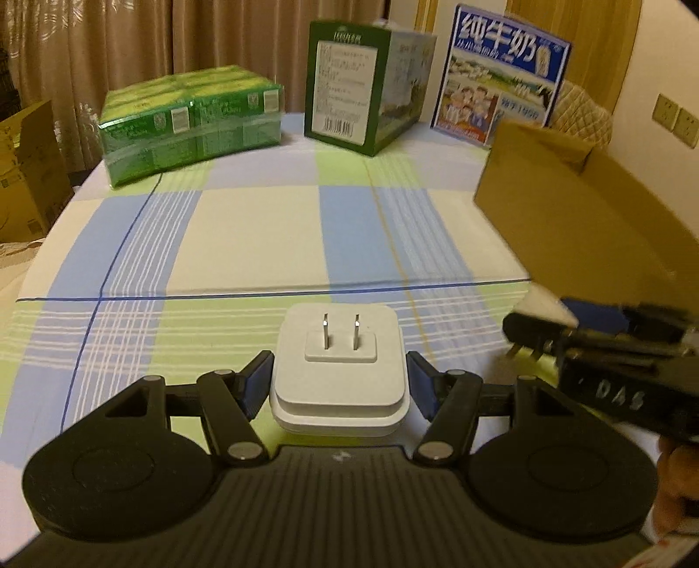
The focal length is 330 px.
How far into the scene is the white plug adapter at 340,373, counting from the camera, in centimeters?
Approximately 12.6 cm
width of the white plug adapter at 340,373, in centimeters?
Approximately 5.4 cm
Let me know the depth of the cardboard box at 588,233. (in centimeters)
Approximately 23.1 cm
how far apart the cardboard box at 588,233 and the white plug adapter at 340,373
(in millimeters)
Approximately 259 mm
